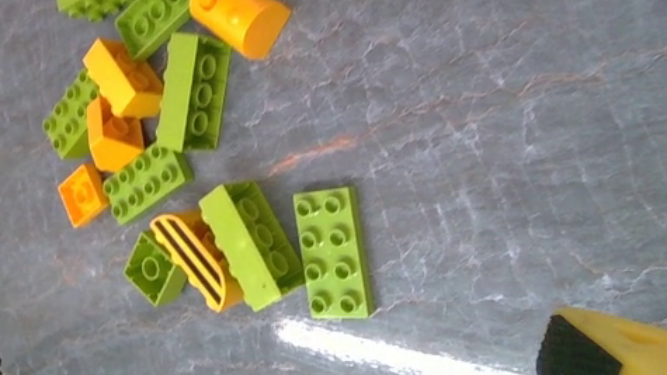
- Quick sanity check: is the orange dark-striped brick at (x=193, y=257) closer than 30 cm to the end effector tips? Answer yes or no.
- yes
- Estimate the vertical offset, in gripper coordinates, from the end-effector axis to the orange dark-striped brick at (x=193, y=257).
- down 11.7 cm
